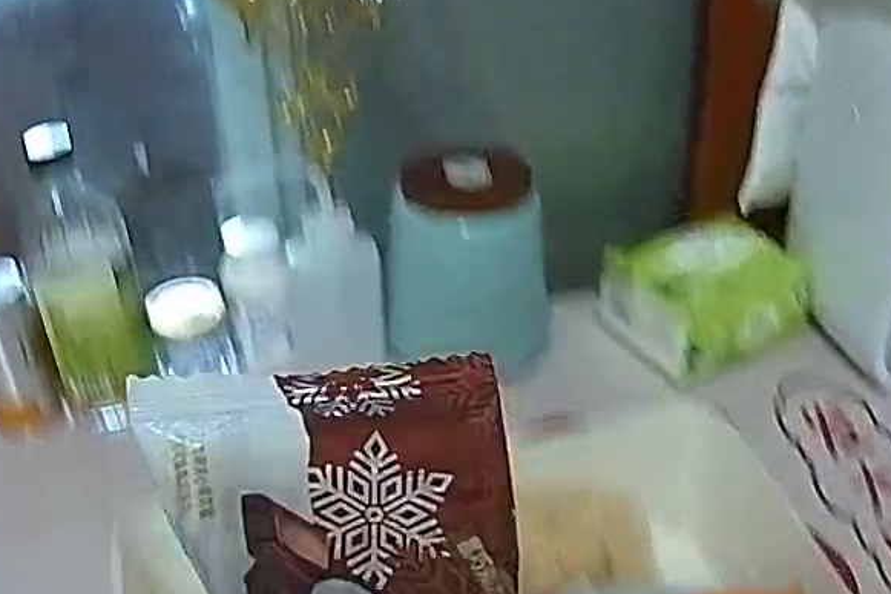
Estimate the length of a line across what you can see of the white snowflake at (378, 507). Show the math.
Real size ≈ 1.7 cm
Edge pixels: (332, 537), (436, 470)
Size in the image = √((436 − 332)² + (537 − 470)²) = 124 px
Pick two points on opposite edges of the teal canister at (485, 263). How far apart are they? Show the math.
Real size ≈ 10.3 cm
Edge pixels: (388, 266), (545, 262)
Size in the image = √((545 − 388)² + (266 − 262)²) = 157 px
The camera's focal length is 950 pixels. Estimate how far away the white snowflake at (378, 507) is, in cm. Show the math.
Depth = focal length × real size ÷ size in the image = 950 × 1.7 ÷ 124 = 13.0 cm
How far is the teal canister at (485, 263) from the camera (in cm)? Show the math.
Depth = focal length × real size ÷ size in the image = 950 × 10.3 ÷ 157 = 62.3 cm
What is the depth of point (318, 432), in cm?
12.9
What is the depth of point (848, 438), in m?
0.579
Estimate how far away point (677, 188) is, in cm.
72.8
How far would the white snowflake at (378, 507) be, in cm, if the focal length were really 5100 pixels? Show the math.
Depth = focal length × real size ÷ size in the image = 5100 × 1.7 ÷ 124 = 69.9 cm
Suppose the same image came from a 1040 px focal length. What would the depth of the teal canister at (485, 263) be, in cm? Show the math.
Depth = focal length × real size ÷ size in the image = 1040 × 10.3 ÷ 157 = 68.2 cm
